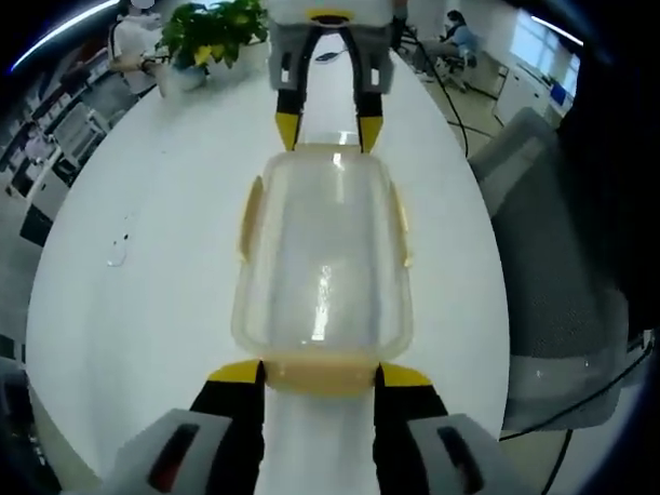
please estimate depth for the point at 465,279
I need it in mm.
The camera is 244 mm from the point at 465,279.
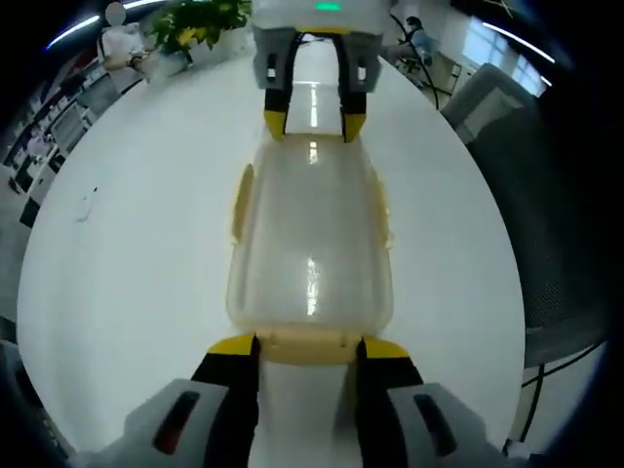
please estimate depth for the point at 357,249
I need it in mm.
The camera is 139 mm from the point at 357,249.
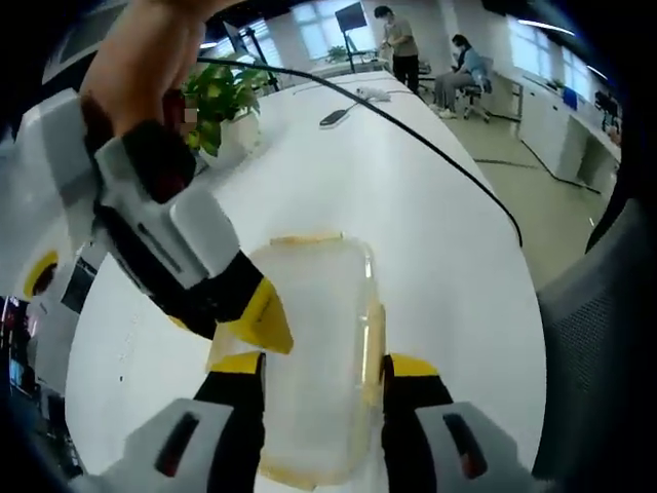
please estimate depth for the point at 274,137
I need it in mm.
The camera is 549 mm from the point at 274,137.
